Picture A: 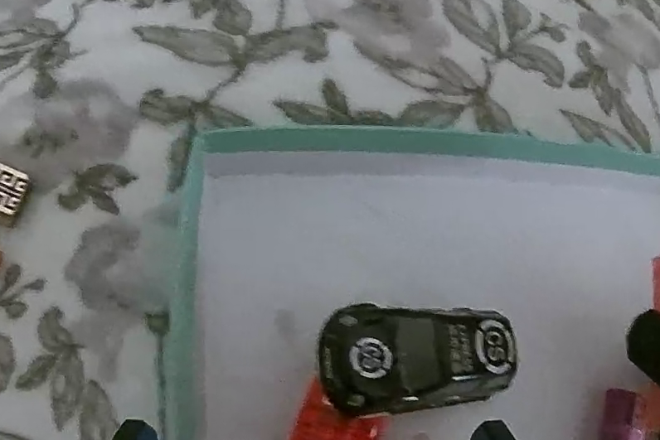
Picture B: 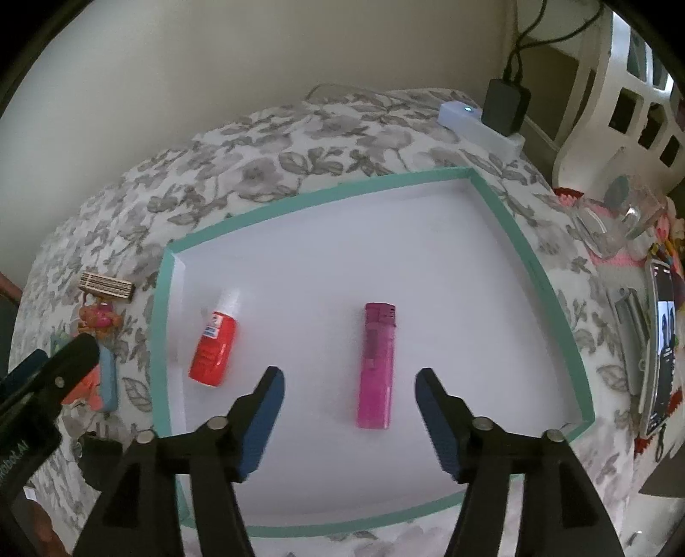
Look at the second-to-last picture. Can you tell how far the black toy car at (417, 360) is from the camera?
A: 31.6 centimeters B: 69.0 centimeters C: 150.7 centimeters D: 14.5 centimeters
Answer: D
